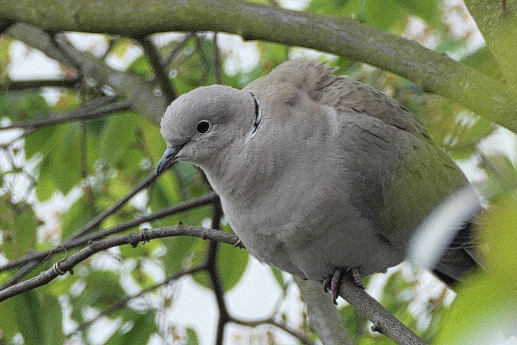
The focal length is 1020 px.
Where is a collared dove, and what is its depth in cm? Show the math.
Pixel: (316, 169)
Opposite edges: (166, 108), (463, 233)
Size in pixels = √((463 − 166)² + (233 − 108)²) = 322 px
Real size ≈ 19.0 cm
Depth = focal length × real size ÷ size in pixels = 1020 × 19.0 ÷ 322 = 60.2 cm
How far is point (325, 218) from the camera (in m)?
0.58
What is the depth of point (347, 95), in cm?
61.4
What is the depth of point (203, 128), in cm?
60.7
